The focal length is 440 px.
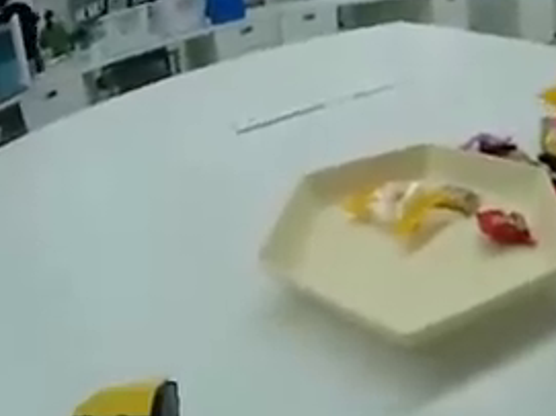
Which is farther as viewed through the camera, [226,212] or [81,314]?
[226,212]

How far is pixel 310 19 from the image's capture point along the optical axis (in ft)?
8.623

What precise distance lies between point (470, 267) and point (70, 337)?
30.3cm

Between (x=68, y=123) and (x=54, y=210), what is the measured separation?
53.3 centimetres

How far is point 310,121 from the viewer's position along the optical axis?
58.5 cm

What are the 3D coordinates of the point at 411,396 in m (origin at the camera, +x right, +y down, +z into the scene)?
(0.063, 0.098, 0.201)

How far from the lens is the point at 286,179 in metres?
0.444

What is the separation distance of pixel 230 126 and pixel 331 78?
0.781ft

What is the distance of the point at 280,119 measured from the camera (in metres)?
0.612

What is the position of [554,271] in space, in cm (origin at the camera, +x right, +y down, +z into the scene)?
(15.7, 3.8, 21.2)

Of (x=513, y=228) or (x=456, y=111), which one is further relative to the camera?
(x=456, y=111)

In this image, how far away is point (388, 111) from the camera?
562 millimetres

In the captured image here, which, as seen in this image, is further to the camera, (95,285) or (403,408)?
(95,285)

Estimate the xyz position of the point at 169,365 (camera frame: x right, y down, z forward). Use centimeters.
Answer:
(-7.5, 9.7, 26.0)

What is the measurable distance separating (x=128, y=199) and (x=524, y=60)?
2.439 feet

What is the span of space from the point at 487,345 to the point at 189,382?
0.578ft

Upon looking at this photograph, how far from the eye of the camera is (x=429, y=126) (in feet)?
1.624

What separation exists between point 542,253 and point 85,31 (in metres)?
6.053

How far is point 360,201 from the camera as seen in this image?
337mm

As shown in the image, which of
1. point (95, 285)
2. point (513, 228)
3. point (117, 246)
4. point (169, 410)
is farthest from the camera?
point (117, 246)

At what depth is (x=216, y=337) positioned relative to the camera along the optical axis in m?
0.273

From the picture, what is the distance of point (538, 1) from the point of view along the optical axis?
3292 millimetres

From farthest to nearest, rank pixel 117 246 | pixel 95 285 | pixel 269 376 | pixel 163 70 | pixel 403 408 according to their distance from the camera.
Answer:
1. pixel 163 70
2. pixel 117 246
3. pixel 95 285
4. pixel 269 376
5. pixel 403 408
